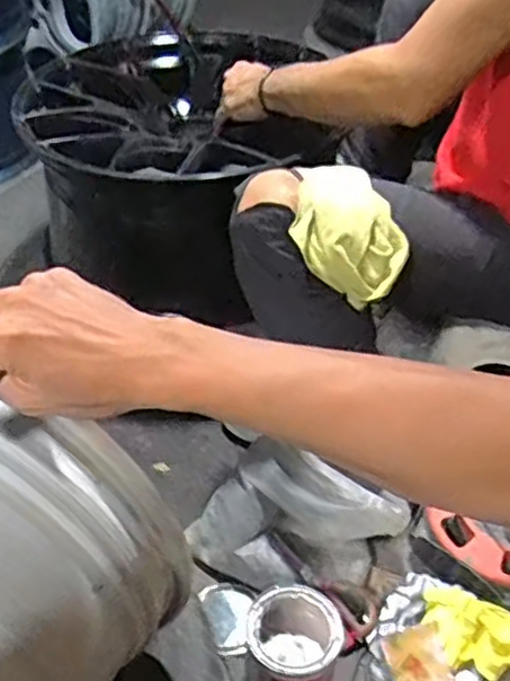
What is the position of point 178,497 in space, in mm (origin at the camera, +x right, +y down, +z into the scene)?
(-116, 239, 1083)

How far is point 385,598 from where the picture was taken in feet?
3.020

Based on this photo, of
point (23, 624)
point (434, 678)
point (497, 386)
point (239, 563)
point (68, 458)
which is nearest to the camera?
point (497, 386)

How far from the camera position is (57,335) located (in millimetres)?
409

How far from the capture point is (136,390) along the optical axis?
41.3 centimetres

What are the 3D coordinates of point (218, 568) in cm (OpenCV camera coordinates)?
(-4.8, 30.2, 94.0)

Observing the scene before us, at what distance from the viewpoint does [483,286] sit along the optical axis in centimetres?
88.2

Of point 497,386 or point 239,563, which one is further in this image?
point 239,563

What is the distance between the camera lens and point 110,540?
0.508 m

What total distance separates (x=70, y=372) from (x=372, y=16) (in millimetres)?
1136

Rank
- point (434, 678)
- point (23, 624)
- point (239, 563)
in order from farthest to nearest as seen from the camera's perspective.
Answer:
point (239, 563), point (434, 678), point (23, 624)

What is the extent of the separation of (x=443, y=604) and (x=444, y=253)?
16.30 inches

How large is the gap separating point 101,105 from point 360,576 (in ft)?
2.507

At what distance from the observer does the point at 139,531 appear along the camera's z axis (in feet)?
1.754

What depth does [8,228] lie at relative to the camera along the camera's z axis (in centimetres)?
145.7

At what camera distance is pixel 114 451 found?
1.675ft

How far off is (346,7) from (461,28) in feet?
2.436

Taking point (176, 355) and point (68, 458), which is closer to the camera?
point (176, 355)

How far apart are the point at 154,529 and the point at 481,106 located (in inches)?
23.96

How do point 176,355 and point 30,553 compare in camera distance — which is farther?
point 30,553

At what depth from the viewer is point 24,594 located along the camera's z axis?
454mm

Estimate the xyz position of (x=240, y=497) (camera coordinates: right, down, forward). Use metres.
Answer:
(-0.020, 0.206, 0.936)

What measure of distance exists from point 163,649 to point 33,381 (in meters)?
0.415
